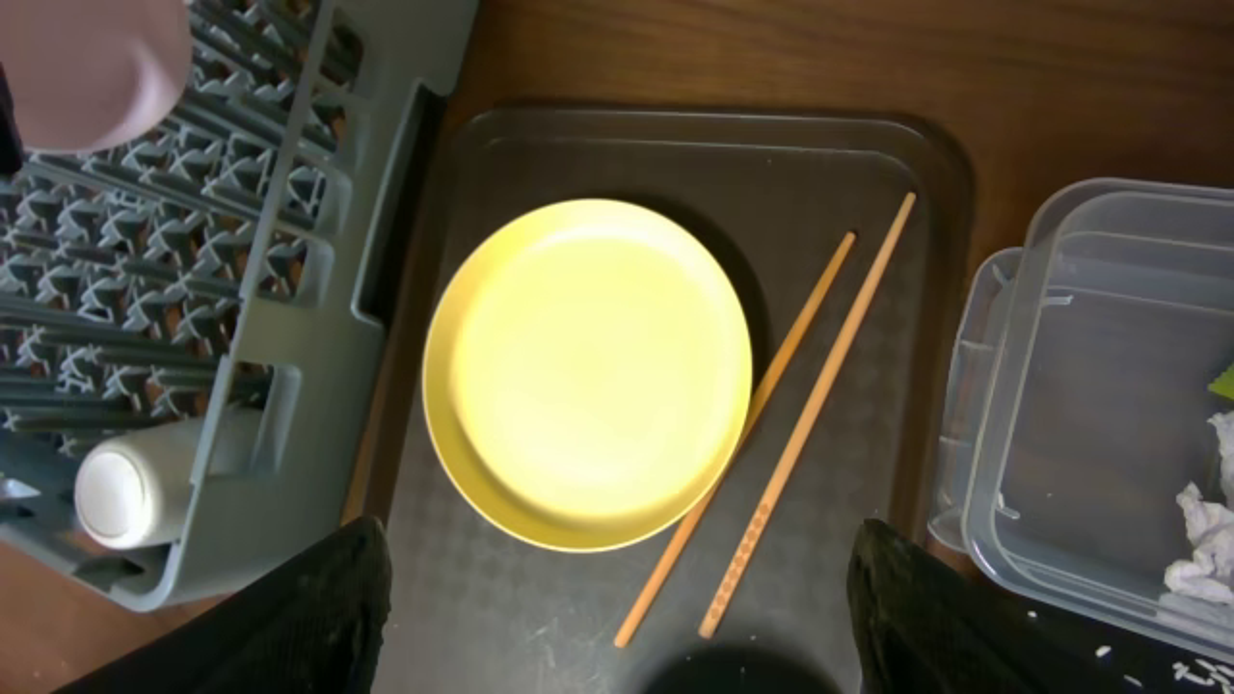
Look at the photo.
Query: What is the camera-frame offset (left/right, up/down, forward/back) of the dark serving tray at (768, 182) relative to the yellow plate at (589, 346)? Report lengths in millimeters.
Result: right by 95 millimetres, up by 86 millimetres and back by 18 millimetres
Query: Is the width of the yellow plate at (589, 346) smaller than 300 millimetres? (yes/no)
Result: yes
